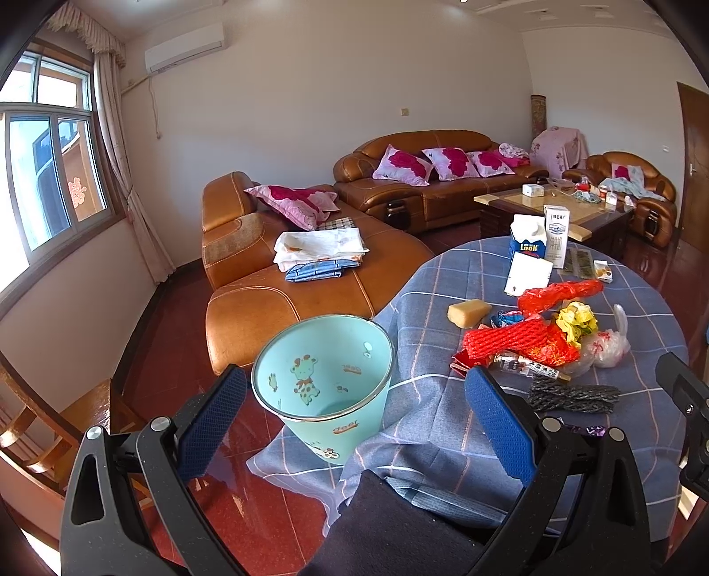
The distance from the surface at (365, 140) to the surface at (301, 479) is 2.876 metres.
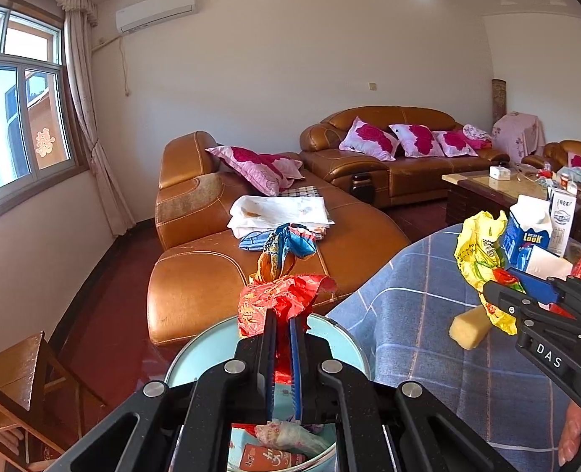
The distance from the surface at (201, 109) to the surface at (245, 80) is 0.503 metres.
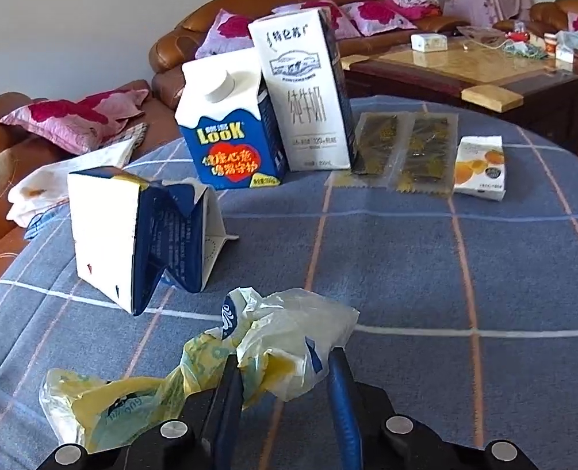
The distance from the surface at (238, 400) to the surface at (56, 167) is 1.224 metres.
